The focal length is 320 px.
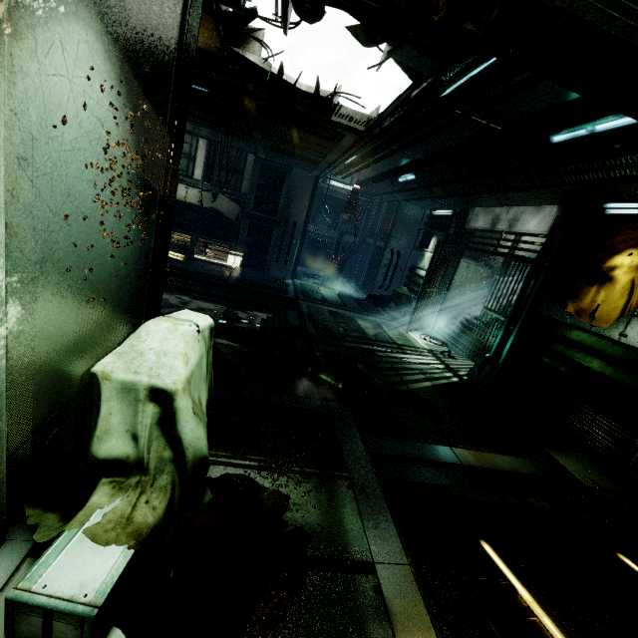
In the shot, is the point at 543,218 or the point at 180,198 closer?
the point at 543,218

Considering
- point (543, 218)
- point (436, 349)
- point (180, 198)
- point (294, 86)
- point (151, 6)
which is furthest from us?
point (180, 198)

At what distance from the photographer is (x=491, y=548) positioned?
2.77m

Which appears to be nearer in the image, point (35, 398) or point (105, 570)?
point (105, 570)

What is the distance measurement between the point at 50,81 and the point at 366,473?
2.98 metres

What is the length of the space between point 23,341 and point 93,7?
1469mm

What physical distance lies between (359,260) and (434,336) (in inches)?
322

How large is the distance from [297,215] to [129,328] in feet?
37.3

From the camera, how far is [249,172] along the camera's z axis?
1233 centimetres

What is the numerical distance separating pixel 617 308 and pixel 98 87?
294 inches

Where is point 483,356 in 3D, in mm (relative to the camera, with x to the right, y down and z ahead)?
(4071, 922, 7871)

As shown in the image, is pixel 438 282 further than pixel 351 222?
No

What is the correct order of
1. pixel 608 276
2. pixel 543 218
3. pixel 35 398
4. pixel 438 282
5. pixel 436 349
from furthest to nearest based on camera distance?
pixel 438 282 → pixel 436 349 → pixel 543 218 → pixel 608 276 → pixel 35 398

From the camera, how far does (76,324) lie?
1786 millimetres

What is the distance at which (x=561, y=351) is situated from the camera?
6.52 metres

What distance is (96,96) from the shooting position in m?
1.52

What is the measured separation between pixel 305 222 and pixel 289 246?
1.25 m

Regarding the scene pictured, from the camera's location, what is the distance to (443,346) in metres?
9.80

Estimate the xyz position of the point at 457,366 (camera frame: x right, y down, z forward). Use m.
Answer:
(3.59, 1.23, 8.30)

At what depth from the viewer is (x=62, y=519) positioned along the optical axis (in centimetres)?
163

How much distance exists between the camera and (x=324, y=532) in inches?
79.4

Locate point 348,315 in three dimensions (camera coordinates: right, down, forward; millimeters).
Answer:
(949, -113, 10297)

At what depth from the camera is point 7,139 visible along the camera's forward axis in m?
1.09
